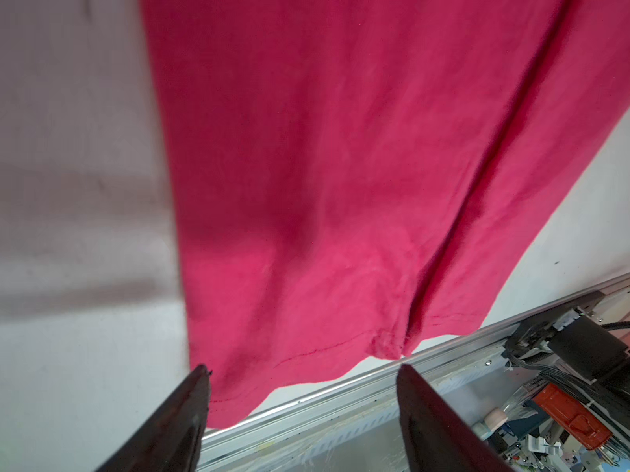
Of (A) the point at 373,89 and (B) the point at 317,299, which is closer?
(A) the point at 373,89

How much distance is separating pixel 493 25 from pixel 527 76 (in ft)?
0.111

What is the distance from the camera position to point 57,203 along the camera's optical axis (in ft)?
0.235

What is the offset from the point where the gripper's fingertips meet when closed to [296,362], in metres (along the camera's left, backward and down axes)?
(0.006, -0.070, 0.024)

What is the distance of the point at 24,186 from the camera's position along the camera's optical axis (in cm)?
6.7

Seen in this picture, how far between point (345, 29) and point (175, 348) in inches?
5.43

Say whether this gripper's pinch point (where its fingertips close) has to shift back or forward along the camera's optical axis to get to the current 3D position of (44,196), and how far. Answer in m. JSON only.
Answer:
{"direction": "back", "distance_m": 0.025}

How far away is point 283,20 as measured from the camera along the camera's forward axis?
0.070 meters

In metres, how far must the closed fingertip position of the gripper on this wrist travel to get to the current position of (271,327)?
0.040

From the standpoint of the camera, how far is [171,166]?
7.9 cm

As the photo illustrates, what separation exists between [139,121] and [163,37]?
2.1cm

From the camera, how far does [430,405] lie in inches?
2.94

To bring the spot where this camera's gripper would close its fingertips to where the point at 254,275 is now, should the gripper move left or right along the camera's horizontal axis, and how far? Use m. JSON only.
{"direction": "left", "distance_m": 0.021}

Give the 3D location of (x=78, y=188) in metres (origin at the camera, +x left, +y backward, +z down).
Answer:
(0.068, -0.072, -0.013)

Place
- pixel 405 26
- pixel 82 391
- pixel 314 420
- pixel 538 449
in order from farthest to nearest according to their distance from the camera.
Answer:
pixel 538 449
pixel 314 420
pixel 82 391
pixel 405 26

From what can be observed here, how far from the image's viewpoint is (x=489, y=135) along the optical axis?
12.0 cm

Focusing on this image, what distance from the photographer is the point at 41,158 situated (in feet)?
0.213

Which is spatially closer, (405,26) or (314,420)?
(405,26)

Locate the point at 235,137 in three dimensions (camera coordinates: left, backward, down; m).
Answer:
(0.025, -0.081, -0.029)

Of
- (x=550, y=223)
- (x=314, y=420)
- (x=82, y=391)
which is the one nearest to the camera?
(x=82, y=391)

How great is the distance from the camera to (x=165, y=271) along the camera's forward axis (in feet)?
0.324

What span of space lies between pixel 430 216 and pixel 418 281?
5.4 cm

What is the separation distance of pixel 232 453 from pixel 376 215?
8.57 inches

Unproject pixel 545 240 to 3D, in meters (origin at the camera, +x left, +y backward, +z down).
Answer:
(-0.195, -0.235, 0.004)

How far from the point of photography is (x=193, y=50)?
0.066 meters
